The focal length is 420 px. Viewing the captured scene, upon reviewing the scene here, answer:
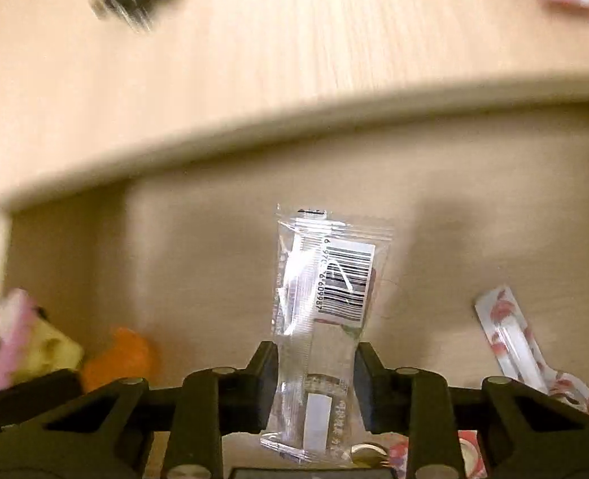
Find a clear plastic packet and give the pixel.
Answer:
[328,289]

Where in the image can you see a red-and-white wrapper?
(514, 340)

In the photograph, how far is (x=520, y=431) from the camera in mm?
62

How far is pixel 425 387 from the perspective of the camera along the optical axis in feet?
0.276

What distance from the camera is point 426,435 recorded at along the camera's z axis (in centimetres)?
6.5

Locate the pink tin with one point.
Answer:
(0, 343)

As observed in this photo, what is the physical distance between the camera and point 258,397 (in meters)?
0.096

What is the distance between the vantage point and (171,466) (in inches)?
2.28

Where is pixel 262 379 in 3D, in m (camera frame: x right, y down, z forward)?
(-0.008, 0.035, 0.102)

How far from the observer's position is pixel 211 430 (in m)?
0.069

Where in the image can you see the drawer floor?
[206, 255]

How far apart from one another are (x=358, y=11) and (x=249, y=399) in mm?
151

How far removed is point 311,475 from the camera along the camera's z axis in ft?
0.184

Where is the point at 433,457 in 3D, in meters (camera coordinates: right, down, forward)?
(0.022, 0.035, 0.059)

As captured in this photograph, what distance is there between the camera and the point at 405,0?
0.495 feet
